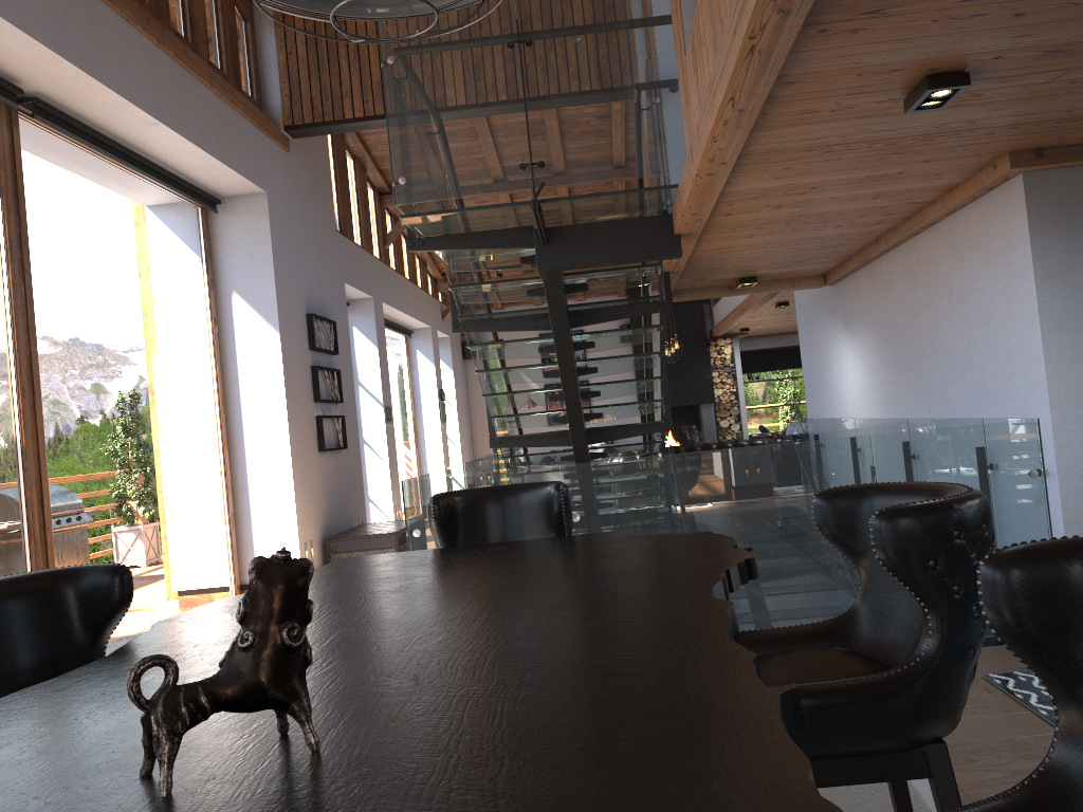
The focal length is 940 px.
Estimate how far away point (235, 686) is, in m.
1.069
